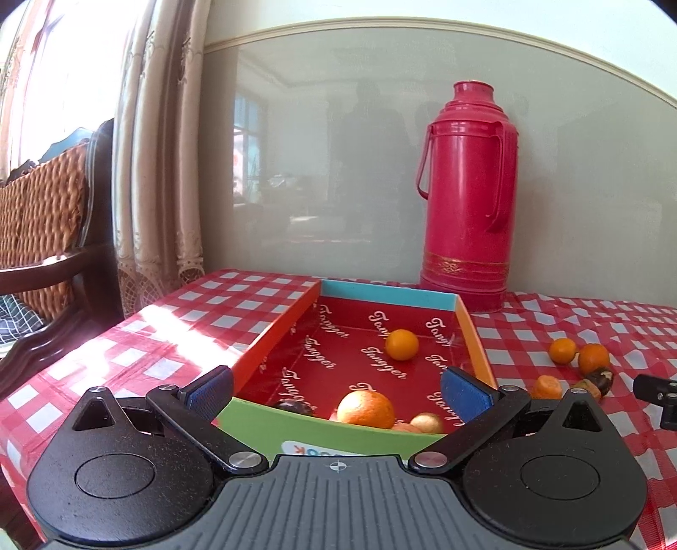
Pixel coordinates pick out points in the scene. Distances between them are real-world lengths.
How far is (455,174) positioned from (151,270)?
1.903 ft

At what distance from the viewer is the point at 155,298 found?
575 mm

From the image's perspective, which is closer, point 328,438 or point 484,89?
point 328,438

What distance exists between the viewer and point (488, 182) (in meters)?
0.388

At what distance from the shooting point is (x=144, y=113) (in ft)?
1.529

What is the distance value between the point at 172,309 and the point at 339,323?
0.245m

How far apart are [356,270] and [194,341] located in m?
0.374

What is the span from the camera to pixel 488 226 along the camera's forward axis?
405 mm

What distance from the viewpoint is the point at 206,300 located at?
18.14 inches

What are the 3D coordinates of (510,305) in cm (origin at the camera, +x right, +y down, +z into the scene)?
(29.0, 2.3, 47.9)

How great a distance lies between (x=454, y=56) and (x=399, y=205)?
1.126ft

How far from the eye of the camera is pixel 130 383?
0.243 metres

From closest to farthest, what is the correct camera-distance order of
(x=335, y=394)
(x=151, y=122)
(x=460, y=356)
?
(x=335, y=394) < (x=460, y=356) < (x=151, y=122)

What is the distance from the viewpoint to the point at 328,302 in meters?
0.386

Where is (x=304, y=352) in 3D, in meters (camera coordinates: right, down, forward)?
(-0.036, 0.063, 0.325)

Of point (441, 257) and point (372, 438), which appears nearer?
point (372, 438)

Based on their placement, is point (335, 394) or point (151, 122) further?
point (151, 122)

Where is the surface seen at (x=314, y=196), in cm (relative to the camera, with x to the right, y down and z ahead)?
(-4.8, -18.9, 61.0)

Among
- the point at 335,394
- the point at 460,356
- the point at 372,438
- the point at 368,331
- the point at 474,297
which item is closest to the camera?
the point at 372,438

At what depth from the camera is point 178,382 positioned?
0.259 metres

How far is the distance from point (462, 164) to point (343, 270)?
0.324 meters

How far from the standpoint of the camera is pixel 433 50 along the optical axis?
46.9cm

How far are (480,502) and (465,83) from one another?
0.531m
